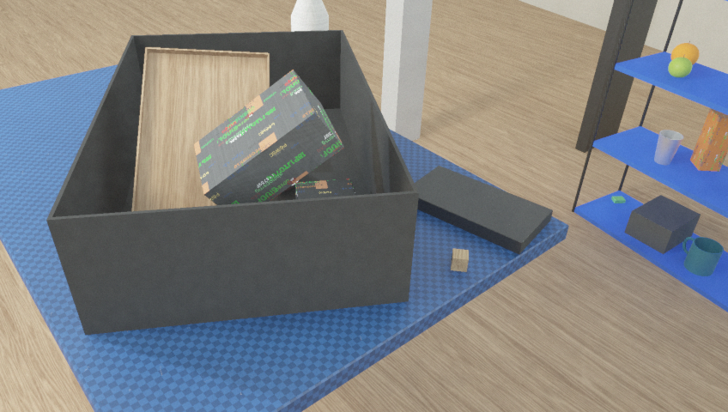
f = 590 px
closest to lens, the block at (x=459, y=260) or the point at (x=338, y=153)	The block at (x=459, y=260)
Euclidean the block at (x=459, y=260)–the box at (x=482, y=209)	13.4 centimetres
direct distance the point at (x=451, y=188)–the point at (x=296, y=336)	38.5 centimetres
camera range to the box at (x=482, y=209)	91.3 centimetres
